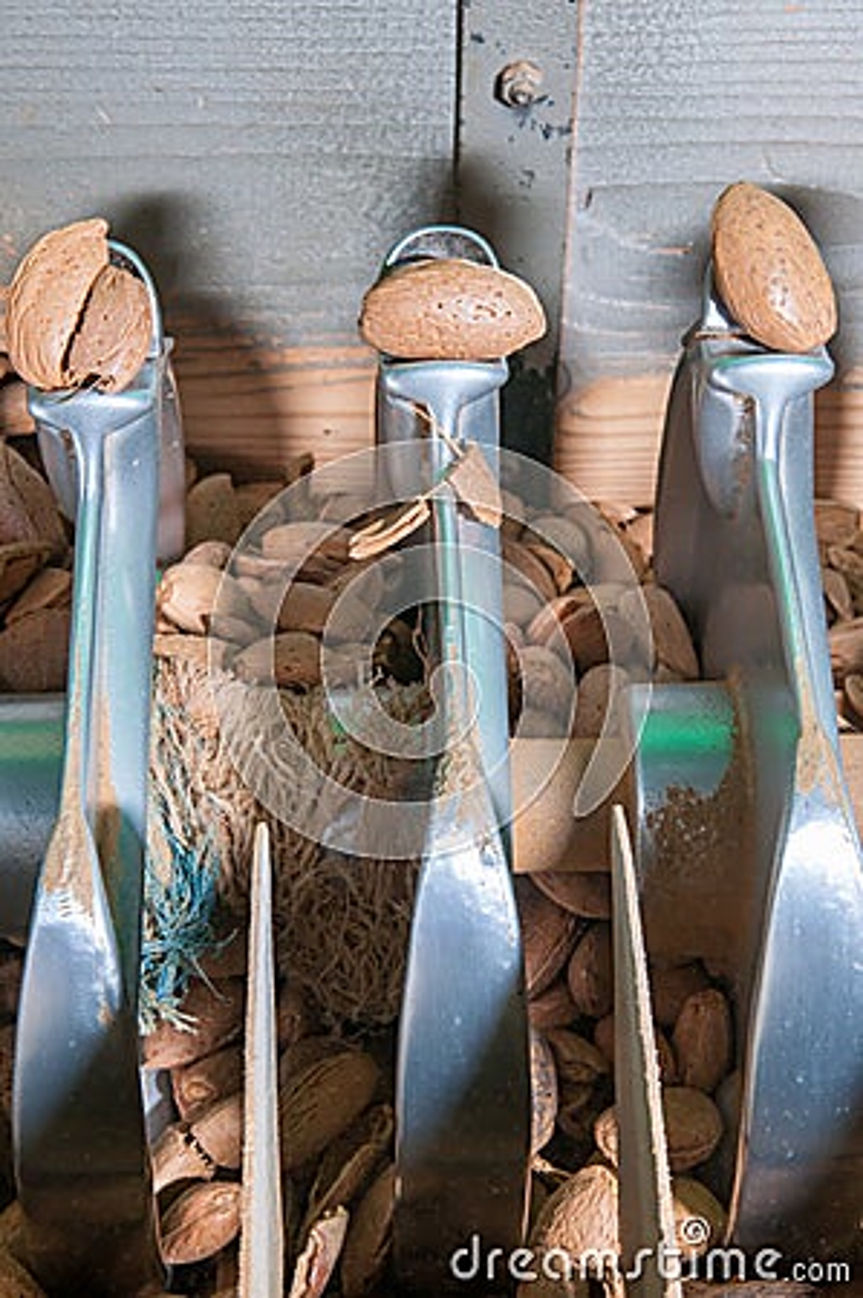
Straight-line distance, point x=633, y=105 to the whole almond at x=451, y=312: 3.3 inches.
